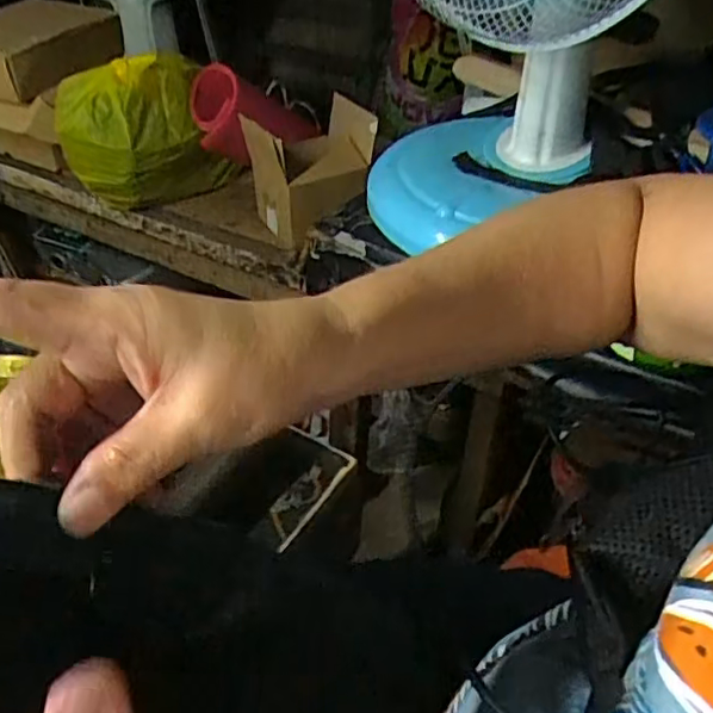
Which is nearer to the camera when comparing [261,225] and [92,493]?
[92,493]

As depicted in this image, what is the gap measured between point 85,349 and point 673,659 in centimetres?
22.3

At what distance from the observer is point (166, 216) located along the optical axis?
1137mm

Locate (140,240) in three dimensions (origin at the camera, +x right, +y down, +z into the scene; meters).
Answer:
(-0.381, -0.204, 1.211)

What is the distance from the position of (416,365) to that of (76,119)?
3.036 feet

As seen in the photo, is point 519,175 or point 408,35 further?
point 408,35

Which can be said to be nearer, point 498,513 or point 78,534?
point 78,534

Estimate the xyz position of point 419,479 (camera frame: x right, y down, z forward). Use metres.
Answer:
(0.103, 0.206, 1.158)

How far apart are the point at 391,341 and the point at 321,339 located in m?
0.04

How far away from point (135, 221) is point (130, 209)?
2.8 cm

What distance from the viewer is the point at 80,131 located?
40.67 inches

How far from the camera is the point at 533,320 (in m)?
0.33

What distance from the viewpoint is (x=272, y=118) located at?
1124 millimetres

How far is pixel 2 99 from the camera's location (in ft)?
3.74

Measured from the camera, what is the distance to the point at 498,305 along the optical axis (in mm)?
311

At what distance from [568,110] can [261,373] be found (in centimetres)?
57.1

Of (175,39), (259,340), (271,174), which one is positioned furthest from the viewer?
(175,39)

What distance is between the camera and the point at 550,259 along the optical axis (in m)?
0.32

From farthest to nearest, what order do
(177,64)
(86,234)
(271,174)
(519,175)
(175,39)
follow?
(175,39) > (86,234) > (177,64) > (271,174) > (519,175)

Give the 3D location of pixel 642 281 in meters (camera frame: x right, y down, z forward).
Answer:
(0.134, -0.035, 0.335)

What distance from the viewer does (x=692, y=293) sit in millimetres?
312

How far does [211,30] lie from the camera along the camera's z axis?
2403 mm

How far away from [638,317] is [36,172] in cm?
124.5
